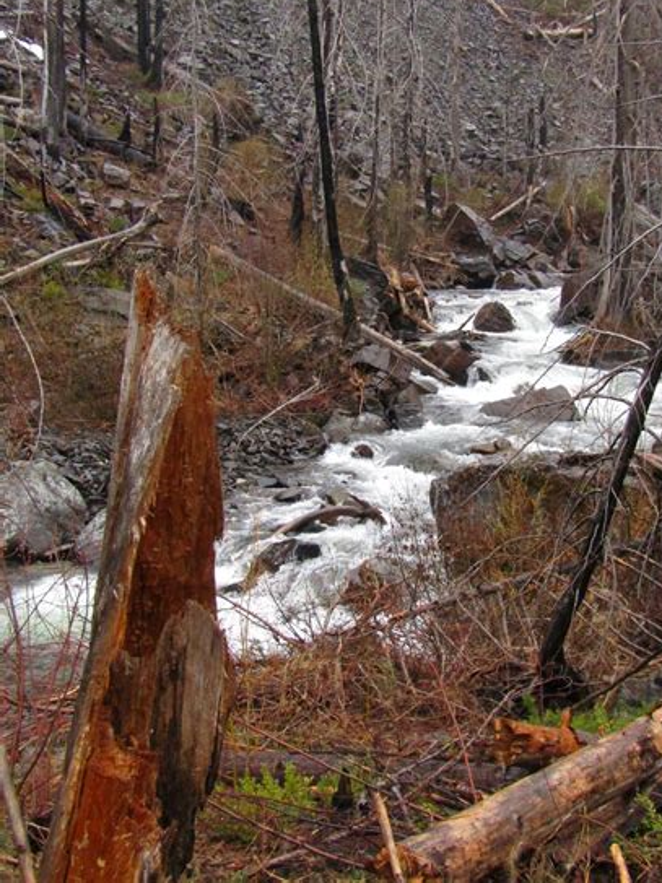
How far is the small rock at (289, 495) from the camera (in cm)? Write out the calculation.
Opposite edges: (274, 495), (304, 495)
Physical size ≈ 32.6 cm
Size in the image = 304 - 274 = 30 px
Focal length ≈ 940 px
Distance from the camera = focal length × physical size / size in the image = 940 × 32.6 / 30 = 1021.5 cm
